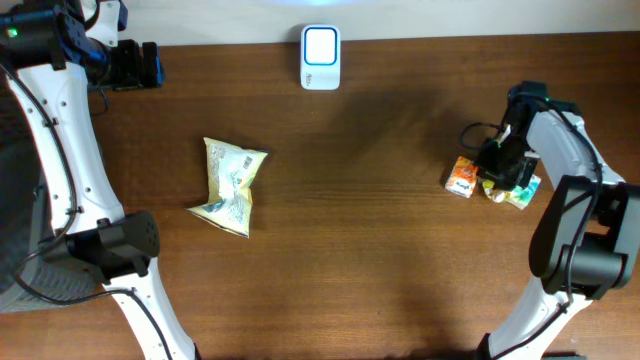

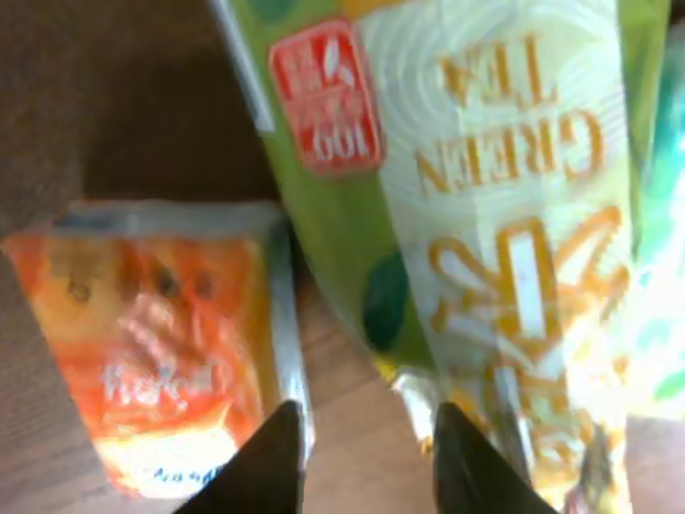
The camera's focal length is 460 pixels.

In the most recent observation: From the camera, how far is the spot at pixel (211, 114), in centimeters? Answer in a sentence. The distance between the camera and the spot at pixel (211, 114) comes out to 10.8 centimetres.
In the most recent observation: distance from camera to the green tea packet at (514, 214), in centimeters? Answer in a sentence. The distance between the camera and the green tea packet at (514, 214) comes out to 6.6 centimetres.
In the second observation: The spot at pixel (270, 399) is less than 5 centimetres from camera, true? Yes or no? No.
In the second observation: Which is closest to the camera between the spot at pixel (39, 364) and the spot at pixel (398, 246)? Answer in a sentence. Of the two, the spot at pixel (39, 364) and the spot at pixel (398, 246), the one nearest the camera is the spot at pixel (398, 246).
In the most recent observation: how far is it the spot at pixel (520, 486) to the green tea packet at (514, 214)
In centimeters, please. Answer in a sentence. From the spot at pixel (520, 486) to the green tea packet at (514, 214) it is 3.7 centimetres.
